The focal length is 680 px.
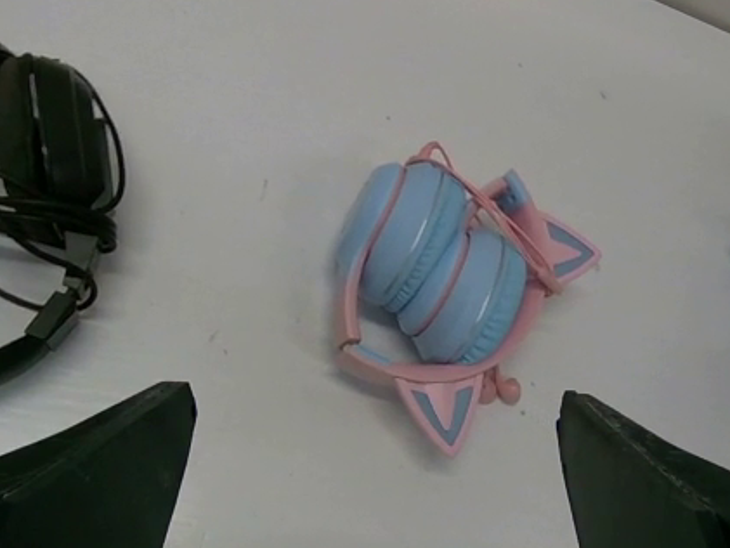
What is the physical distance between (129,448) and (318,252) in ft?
1.020

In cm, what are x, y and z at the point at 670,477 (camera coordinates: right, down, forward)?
(4.2, 2.8, 8.9)

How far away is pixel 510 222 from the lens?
407mm

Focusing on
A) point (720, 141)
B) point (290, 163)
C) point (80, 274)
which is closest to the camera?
point (80, 274)

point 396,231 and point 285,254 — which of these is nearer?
point 396,231

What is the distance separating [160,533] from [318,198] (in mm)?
322

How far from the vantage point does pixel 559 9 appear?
1.979 feet

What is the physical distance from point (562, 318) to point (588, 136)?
171 millimetres

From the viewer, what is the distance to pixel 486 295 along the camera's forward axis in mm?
362

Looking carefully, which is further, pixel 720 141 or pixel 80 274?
pixel 720 141

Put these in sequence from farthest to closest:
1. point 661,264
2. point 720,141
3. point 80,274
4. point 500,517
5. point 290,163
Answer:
1. point 720,141
2. point 661,264
3. point 290,163
4. point 500,517
5. point 80,274

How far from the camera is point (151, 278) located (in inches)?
15.03

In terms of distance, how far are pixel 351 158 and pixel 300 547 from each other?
248 mm

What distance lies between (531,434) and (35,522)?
0.372 metres

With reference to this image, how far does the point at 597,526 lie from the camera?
0.116 m

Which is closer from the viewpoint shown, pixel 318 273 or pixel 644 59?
pixel 318 273

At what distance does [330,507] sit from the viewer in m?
0.361

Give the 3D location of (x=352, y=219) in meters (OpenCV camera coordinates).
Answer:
(-0.006, -0.030, 0.385)

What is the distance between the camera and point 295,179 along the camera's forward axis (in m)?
0.440

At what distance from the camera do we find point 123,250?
1.258ft

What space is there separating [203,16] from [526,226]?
0.832 ft

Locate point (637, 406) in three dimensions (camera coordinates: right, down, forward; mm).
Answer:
(189, 92, 458)

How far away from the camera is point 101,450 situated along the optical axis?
106 millimetres
